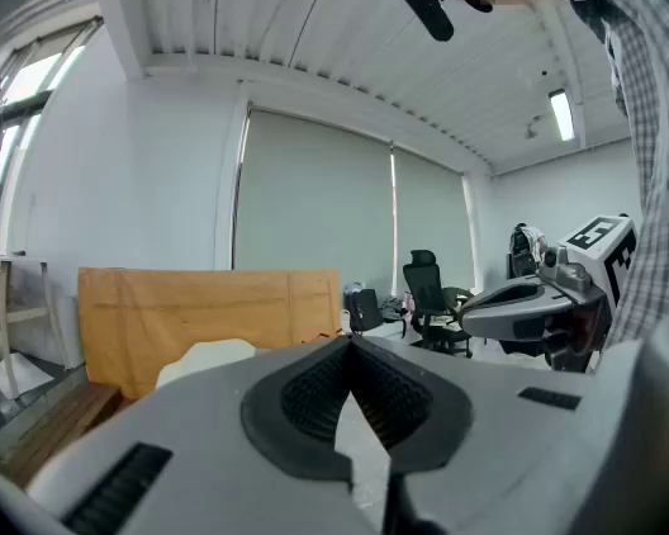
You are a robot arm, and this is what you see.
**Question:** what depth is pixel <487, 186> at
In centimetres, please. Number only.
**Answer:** 289.4

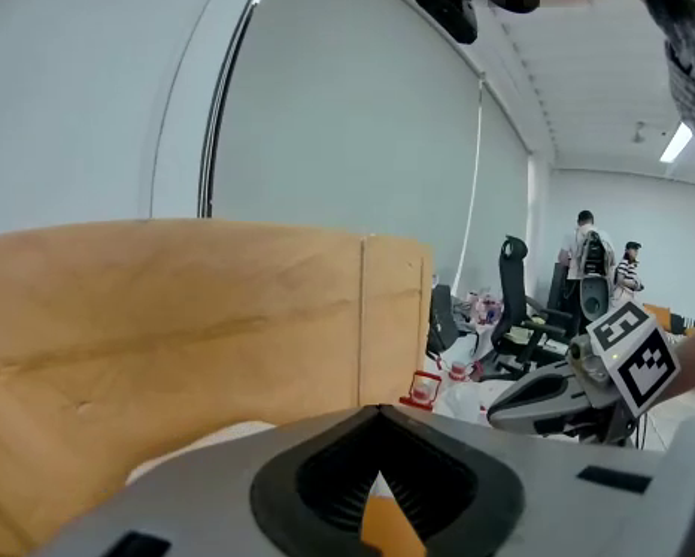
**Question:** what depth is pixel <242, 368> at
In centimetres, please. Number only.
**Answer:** 49.2

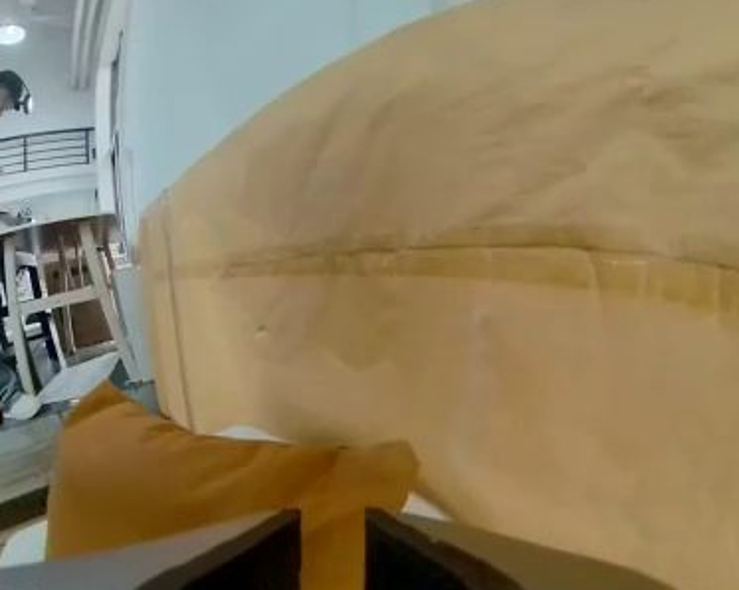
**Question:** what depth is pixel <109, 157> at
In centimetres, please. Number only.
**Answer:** 381.3

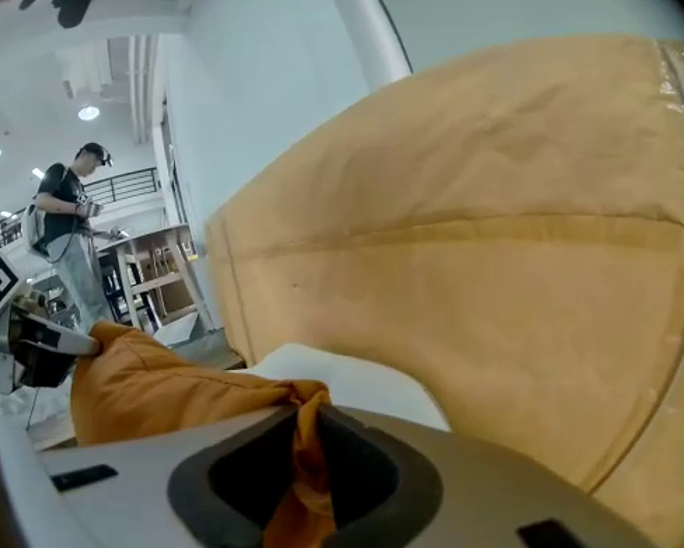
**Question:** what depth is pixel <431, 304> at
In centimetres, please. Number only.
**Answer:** 32.0

